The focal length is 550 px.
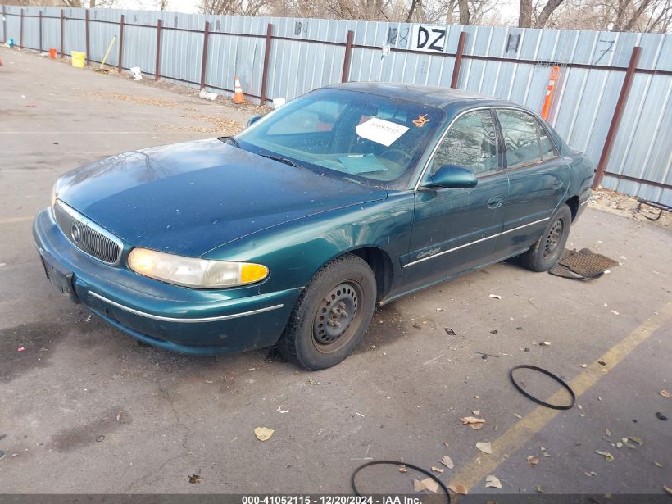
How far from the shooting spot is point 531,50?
34.7 ft

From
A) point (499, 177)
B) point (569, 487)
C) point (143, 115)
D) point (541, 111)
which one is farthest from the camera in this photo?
point (143, 115)

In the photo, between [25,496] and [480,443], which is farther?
[480,443]

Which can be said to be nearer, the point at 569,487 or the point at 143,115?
the point at 569,487

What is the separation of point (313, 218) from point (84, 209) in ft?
4.41

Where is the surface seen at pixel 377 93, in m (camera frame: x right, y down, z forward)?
(0.33, -1.26, 4.34)

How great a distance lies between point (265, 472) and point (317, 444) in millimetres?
338

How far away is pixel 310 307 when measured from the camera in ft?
10.4

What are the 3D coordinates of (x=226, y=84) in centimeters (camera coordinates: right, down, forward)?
(-370, -566, 1849)

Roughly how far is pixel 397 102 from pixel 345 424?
241 centimetres

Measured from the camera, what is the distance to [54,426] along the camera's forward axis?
8.94ft

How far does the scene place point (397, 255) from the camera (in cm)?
363

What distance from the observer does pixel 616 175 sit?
9785mm

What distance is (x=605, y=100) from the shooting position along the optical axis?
969 centimetres

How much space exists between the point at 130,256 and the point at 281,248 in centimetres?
79

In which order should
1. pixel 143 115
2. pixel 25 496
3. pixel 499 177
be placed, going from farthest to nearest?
pixel 143 115 → pixel 499 177 → pixel 25 496

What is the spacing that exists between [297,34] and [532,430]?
14.8 m

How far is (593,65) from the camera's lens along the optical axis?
9749 millimetres

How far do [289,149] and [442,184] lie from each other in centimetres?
119

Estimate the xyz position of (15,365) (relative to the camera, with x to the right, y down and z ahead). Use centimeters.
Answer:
(-184, 65, 314)

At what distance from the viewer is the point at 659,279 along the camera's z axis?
6.06 metres

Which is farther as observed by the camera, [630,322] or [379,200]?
[630,322]

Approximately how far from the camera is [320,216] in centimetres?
315
